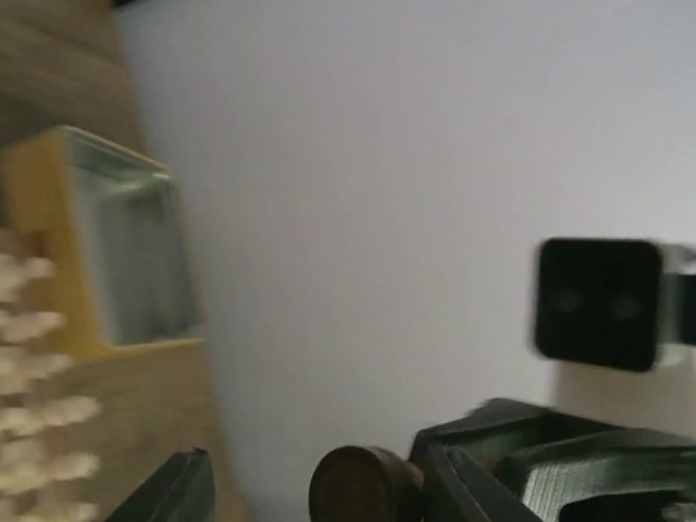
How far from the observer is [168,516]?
6.9 cm

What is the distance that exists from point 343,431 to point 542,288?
0.560 m

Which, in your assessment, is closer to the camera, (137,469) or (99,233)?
(137,469)

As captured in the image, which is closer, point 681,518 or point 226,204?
point 681,518

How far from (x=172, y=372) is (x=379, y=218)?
297 millimetres

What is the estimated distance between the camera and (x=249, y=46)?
0.745 metres

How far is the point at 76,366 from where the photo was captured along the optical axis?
47.5 cm

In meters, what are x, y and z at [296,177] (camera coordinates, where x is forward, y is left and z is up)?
(0.735, 0.064, 0.103)

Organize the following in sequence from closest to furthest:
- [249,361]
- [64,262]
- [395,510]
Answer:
1. [395,510]
2. [64,262]
3. [249,361]

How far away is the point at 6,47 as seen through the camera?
501 mm

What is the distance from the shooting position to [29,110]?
50.7 centimetres

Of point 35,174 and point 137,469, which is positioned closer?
point 35,174

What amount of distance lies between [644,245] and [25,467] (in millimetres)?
354

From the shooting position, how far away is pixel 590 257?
0.204m

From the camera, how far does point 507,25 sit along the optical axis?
69.4 centimetres

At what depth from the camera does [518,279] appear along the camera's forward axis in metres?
0.697

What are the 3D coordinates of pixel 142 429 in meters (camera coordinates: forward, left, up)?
(0.539, 0.190, -0.156)

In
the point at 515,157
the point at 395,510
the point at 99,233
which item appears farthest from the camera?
the point at 515,157

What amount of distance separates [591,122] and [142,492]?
27.63 inches

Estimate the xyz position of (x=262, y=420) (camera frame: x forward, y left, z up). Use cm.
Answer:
(74.5, 10.8, -20.1)

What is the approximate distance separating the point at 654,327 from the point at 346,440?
0.586m

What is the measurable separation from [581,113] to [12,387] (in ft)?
2.041

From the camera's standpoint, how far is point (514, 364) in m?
0.700
